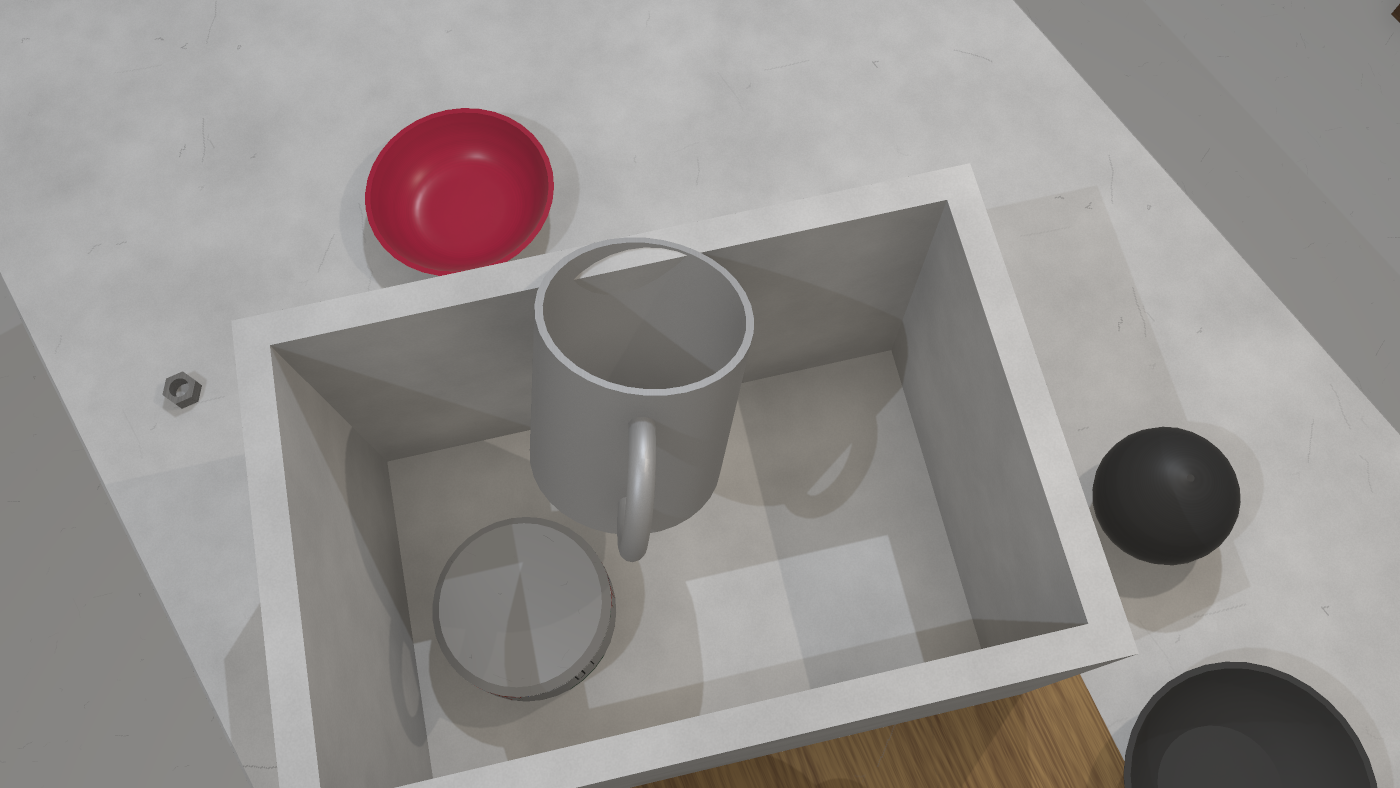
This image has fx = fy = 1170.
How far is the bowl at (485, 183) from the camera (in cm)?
63.8
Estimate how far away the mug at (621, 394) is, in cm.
44.5
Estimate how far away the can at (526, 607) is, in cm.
53.7
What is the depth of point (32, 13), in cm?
71.3
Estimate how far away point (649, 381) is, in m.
0.524
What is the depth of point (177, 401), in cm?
62.1
